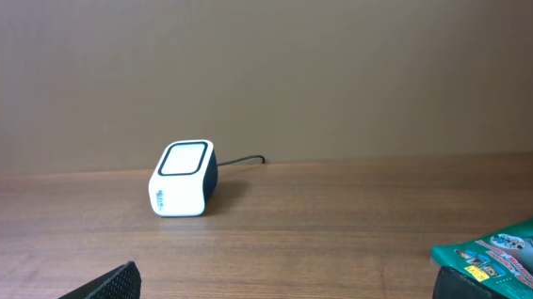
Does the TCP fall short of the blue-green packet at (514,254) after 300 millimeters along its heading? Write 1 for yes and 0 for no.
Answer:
0
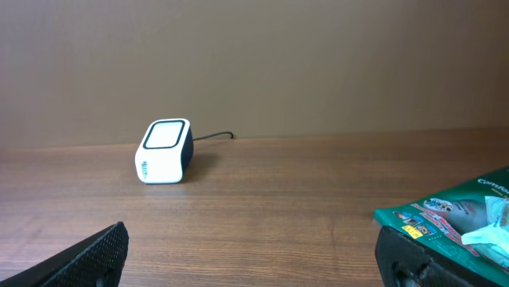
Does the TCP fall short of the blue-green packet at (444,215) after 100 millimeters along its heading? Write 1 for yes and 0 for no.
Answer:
1
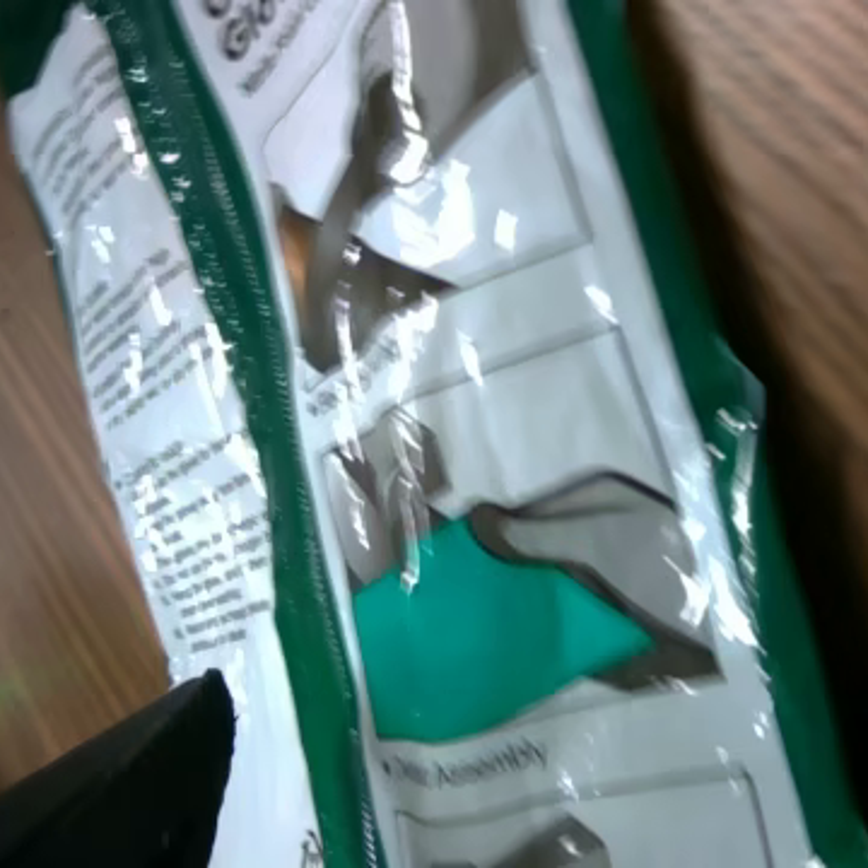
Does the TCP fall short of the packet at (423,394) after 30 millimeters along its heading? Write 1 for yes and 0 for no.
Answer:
0
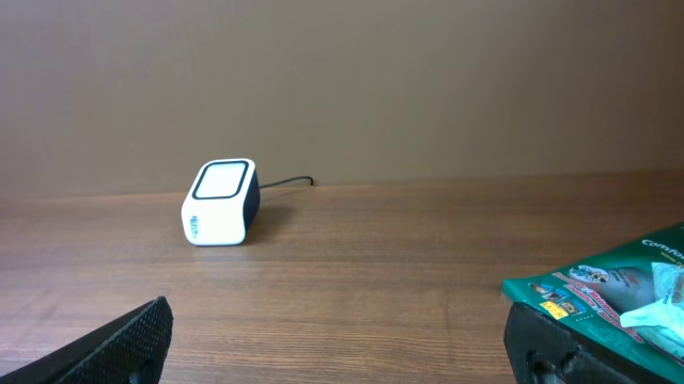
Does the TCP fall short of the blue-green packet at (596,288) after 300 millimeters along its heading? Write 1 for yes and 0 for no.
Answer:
0
